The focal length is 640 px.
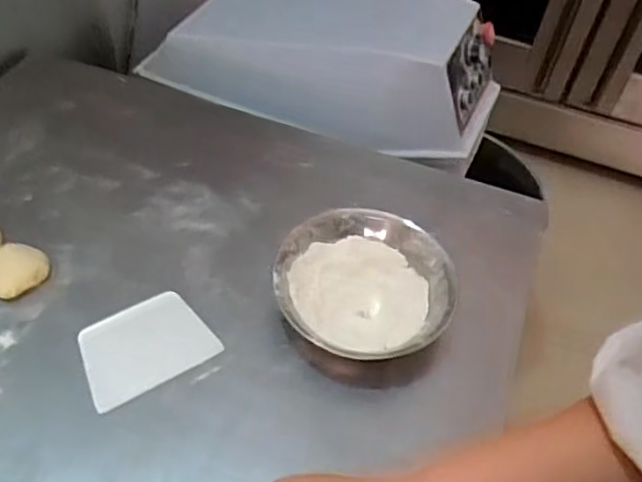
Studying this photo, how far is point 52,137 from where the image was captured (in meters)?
0.84

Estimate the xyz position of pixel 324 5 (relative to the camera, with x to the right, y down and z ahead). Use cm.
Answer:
(0.7, -41.2, 111.3)

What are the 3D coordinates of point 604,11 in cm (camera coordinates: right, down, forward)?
(73.0, -59.0, 163.7)

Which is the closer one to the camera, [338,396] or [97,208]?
[338,396]

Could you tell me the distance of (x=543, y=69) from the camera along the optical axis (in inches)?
72.74

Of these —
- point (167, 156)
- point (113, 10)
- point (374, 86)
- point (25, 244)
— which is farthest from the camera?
point (113, 10)

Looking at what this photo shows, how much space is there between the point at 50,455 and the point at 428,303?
0.40m

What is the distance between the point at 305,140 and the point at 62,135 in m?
0.32

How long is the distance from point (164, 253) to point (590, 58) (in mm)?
1461

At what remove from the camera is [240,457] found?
0.59 m

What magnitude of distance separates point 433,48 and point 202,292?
2.364 feet

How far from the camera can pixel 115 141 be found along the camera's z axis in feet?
2.79

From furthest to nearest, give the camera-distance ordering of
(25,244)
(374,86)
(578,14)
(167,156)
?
1. (578,14)
2. (374,86)
3. (167,156)
4. (25,244)

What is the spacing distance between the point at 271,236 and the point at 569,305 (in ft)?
5.97

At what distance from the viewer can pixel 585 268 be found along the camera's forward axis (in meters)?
2.22

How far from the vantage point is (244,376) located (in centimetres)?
63.7

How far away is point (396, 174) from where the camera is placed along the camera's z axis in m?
0.82

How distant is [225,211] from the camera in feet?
2.60

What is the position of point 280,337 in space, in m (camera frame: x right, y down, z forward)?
(-0.042, 0.102, 0.671)

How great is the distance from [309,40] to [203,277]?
1.539 ft

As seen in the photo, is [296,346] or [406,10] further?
[406,10]

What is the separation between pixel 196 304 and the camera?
0.69 metres

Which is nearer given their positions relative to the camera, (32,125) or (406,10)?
(32,125)
